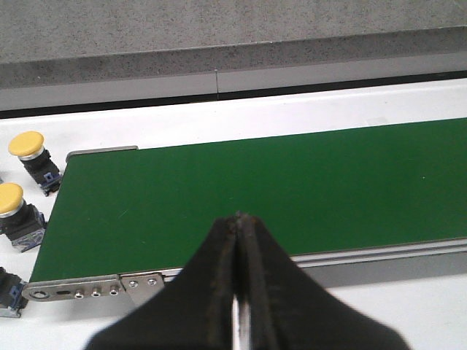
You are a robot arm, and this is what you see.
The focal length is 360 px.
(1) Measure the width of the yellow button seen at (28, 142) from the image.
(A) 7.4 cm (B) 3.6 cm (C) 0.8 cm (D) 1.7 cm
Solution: (B)
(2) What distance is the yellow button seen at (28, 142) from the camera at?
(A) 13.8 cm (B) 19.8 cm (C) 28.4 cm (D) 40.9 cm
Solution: (D)
